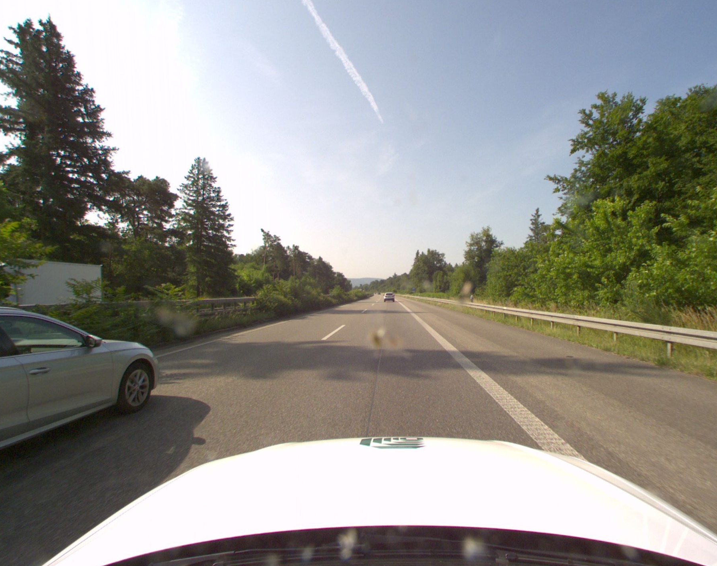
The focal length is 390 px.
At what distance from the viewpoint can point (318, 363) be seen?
8447 mm

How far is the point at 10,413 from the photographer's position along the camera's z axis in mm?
3681

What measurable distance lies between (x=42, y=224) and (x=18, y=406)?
150 ft

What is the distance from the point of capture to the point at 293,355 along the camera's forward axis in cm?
944

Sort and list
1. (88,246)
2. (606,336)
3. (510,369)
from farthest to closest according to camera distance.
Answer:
(88,246) → (606,336) → (510,369)

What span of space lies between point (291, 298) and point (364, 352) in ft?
72.5

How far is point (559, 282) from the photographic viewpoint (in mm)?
17851

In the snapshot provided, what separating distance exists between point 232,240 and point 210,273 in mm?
7383

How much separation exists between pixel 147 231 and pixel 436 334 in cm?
5166

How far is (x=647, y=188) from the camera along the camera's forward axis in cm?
2427

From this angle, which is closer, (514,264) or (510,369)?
(510,369)

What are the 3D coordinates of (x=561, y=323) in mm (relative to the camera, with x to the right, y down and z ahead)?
(7137, 1423, 13102)

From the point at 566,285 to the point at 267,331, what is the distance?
45.6 ft

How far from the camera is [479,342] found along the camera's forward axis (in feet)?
36.4

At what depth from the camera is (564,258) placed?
62.6 ft

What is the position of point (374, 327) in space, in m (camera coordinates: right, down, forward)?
(0.74, 1.93, 16.79)

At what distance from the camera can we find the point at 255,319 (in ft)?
67.0

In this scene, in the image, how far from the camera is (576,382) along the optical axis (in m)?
6.10

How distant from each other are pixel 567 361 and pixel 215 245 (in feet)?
240

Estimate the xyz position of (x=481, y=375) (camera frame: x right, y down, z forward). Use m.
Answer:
(2.21, 1.63, 6.76)

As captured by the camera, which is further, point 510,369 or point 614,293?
point 614,293

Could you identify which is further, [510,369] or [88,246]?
[88,246]

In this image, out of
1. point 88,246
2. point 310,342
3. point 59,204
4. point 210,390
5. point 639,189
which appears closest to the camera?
point 210,390
